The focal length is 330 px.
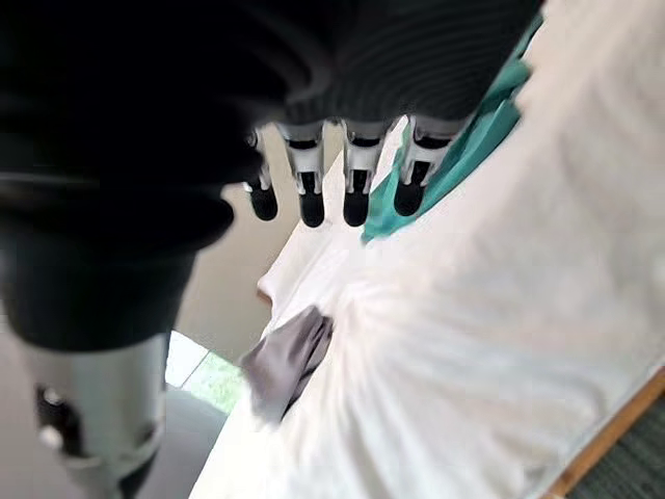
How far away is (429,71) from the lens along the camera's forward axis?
0.236ft

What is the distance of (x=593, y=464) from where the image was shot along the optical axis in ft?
0.704

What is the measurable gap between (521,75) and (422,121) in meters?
0.394

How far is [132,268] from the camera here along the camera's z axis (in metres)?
0.056

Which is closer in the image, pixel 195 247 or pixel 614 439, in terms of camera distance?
pixel 195 247

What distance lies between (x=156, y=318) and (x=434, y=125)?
86 mm

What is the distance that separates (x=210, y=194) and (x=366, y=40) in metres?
0.041

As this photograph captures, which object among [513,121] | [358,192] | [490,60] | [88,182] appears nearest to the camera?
[88,182]

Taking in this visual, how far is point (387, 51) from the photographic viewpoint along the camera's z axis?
0.065 m

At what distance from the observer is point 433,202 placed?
0.420 m

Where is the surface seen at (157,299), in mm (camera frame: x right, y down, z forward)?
(-30, 7, 63)

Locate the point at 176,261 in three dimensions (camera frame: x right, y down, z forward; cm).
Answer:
(-2.6, -0.1, 6.0)

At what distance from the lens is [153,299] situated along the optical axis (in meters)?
0.062

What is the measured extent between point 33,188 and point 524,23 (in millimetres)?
92

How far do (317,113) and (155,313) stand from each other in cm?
5.9

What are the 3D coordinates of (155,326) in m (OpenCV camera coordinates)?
(-0.032, 0.012, 0.065)

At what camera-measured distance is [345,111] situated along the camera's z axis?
0.271 feet

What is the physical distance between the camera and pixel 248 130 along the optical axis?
0.206 feet

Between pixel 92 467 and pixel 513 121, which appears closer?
pixel 92 467

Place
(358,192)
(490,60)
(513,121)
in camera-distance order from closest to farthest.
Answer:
(490,60)
(358,192)
(513,121)

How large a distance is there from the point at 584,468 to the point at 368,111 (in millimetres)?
268

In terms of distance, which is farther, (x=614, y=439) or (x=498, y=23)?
(x=614, y=439)

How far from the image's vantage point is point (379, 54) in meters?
0.066
